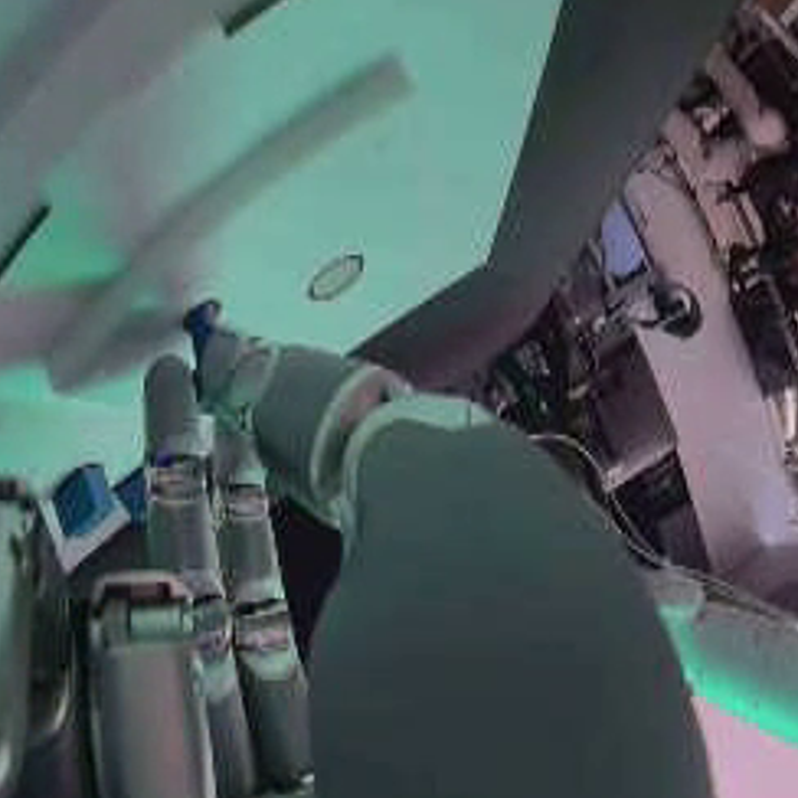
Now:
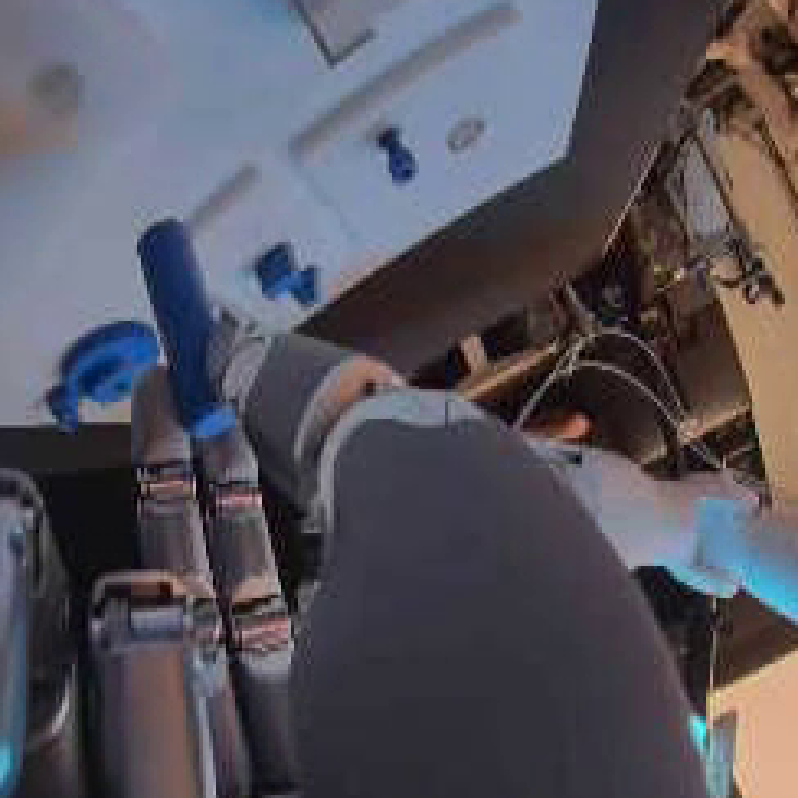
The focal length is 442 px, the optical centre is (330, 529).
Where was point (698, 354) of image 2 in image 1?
[621, 400]
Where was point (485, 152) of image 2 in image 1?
[368, 288]
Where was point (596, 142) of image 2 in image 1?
[526, 238]
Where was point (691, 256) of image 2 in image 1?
[611, 304]
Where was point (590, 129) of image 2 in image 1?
[520, 226]
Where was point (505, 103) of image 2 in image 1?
[399, 223]
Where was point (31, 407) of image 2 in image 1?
out of view
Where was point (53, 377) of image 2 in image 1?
out of view
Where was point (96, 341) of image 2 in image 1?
out of view
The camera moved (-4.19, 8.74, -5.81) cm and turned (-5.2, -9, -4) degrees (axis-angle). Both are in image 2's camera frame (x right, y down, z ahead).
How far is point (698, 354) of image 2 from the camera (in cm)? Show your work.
Same point in image 1: (621, 400)
Lens distortion: too large to triangulate
Depth by eye ≈ 108.7 cm
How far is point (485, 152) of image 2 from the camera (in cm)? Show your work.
Same point in image 1: (368, 288)
Lens distortion: too large to triangulate
Depth by eye ≈ 22.2 cm
